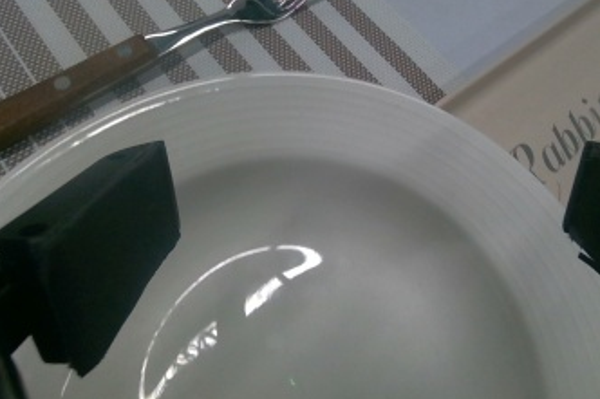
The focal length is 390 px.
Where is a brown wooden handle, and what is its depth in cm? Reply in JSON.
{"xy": [4, 123], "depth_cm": 14.4}
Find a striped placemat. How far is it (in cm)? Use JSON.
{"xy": [44, 18], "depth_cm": 17.9}
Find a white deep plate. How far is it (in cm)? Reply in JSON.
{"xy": [371, 282], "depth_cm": 14.6}
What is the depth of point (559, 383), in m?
0.121
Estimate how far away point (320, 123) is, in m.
0.140
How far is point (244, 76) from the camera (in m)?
0.135
